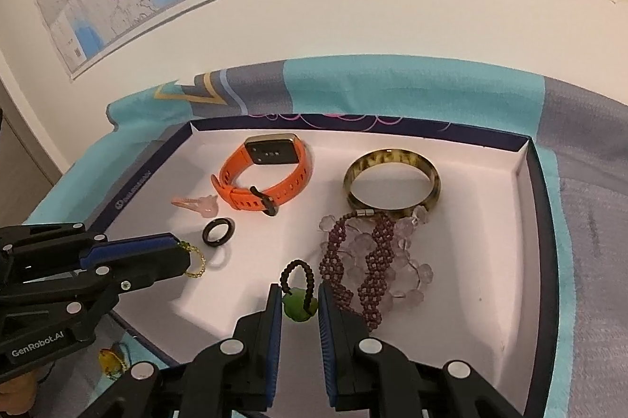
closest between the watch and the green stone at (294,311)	the green stone
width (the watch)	0.067 m
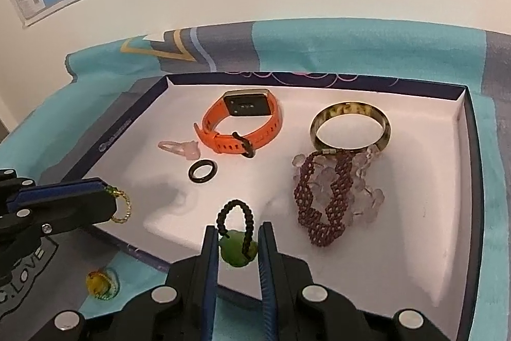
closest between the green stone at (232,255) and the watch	the green stone
